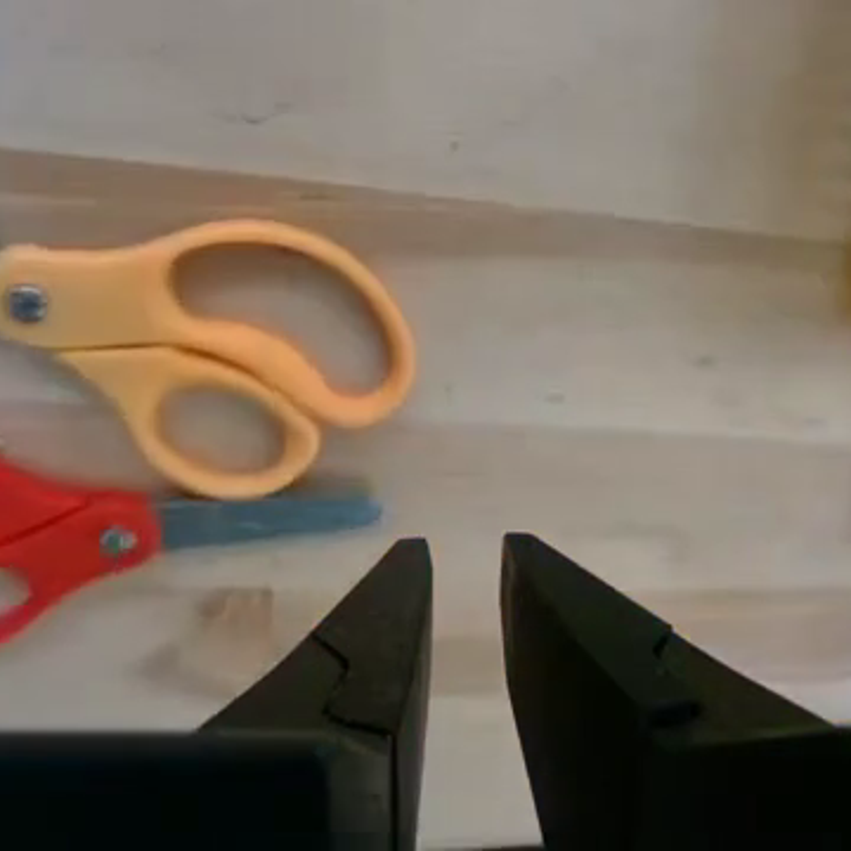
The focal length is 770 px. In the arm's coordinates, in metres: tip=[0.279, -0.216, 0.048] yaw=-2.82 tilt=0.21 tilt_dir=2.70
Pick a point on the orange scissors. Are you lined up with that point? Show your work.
Orange scissors: pixel (199, 332)
Going straight down, the gripper lands at: (398, 384)
Gap right in the image ≈ -0.040 m
Gap up in the image ≈ 0.014 m
Image right, in the arm's axes = (cos(yaw), sin(yaw)) = (cos(-2.82), sin(-2.82)) = (-0.949, -0.316)
Image up, in the arm's axes = (-sin(yaw), cos(yaw)) = (0.316, -0.949)
Move = gap right · image right + gap up · image up = -0.040 · (-0.949, -0.316) + 0.014 · (0.316, -0.949) = (0.042, -0.001) m
Target = tip + move = (0.279, -0.216) + (0.042, -0.001) = (0.321, -0.217) m
Length of the move = √(0.042² + (-0.001)²) = 0.042 m
Lined up (within 0.02 m)? 0.042 ≥ 0.02, so no
